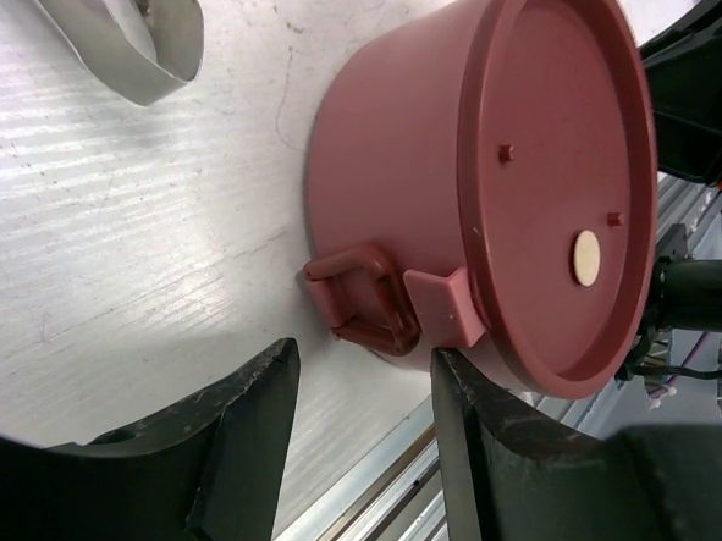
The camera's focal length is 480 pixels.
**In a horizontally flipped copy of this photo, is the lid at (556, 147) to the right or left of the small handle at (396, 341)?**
left

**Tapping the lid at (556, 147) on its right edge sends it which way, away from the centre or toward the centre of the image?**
toward the centre

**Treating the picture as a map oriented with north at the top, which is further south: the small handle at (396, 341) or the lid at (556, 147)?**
the small handle

